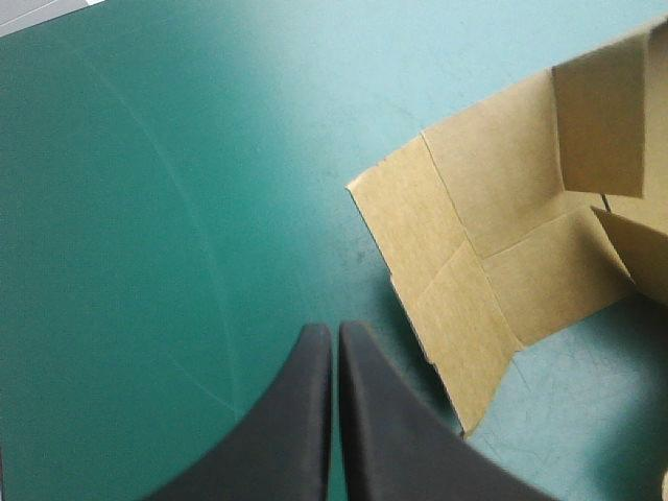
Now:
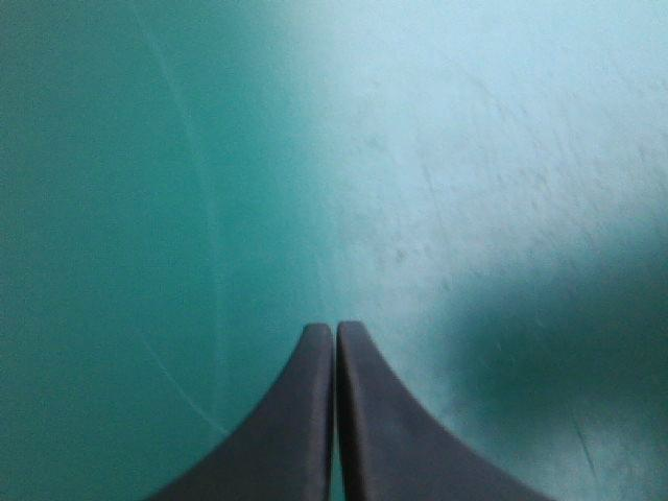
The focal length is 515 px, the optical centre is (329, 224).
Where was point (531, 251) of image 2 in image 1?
hidden
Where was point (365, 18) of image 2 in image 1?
[308, 72]
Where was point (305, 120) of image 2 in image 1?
[272, 162]
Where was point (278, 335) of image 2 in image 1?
[274, 333]
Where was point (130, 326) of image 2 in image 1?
[160, 344]
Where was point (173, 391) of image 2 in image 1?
[201, 389]
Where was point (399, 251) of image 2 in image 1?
[358, 253]
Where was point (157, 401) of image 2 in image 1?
[189, 398]
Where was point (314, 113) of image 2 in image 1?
[278, 155]
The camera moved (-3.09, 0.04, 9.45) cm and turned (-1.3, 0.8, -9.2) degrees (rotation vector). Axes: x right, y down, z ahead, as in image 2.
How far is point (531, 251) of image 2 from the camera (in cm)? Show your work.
Same point in image 1: hidden, so can't triangulate
Depth by eye ≈ 33.7 cm
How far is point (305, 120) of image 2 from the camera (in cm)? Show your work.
Same point in image 1: (272, 162)
Lens distortion: small
Corrected for the turn = (272, 162) rotated by (1.3, -0.8, 9.2) degrees = (276, 141)
Parallax in x = 276 - 305 = -29 px
Pixels from centre = 276 - 329 = -53 px
Depth = (focal length × move right - pixels from centre × move ahead) / parallax = (515 × (-3.09) - (-53) × 9.45) / (-29) = (-1591.35 - (-500.85)) / (-29) = -1090.5 / (-29) = 37.6 cm
